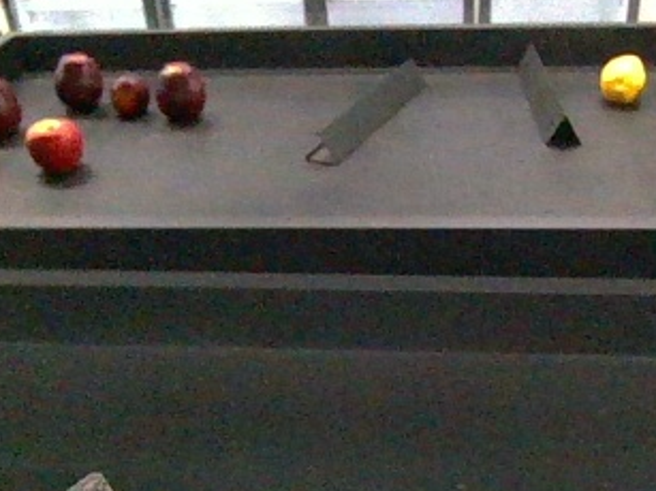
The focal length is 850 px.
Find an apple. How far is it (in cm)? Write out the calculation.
Position in the image: (54, 141)
Opposite edges: (26, 146), (84, 146)
Span in the image = 84 - 26 = 58 px
True span ≈ 7.5 cm
Depth = focal length × true span / span in the image = 850 × 7.5 / 58 = 109.9 cm
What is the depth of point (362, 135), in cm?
125.2
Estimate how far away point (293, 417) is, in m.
0.736
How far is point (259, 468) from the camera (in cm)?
68.3
